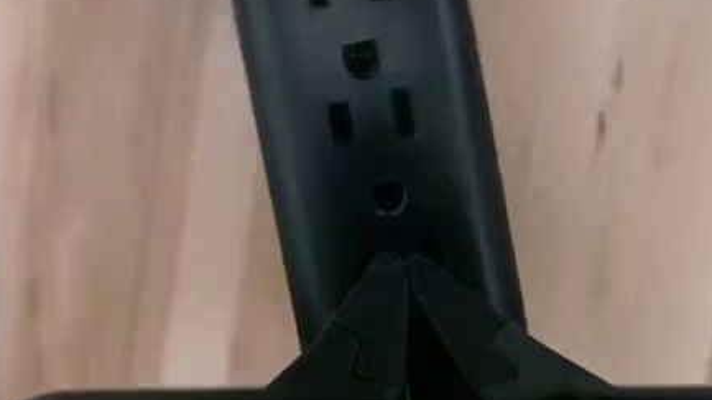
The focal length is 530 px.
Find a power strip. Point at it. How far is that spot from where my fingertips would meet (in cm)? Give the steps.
Where the fingertips would meet: at (402, 277), depth ≈ 11.0 cm
Power strip: at (374, 79), depth ≈ 10.5 cm
Forward = object depth - fingertip depth = 10.5 - 11.0 = -0.5 cm
Right of the fingertips ≈ -0.6 cm
Down from the fingertips ≈ -4.0 cm
Total distance = sqrt(forward^2 + right^2 + down^2) = sqrt((-0.5)^2 + (-0.6)^2 + (-4.0)^2) = 4.1 cm
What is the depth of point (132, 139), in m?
0.133
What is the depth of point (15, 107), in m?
0.132
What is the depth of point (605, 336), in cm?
13.7
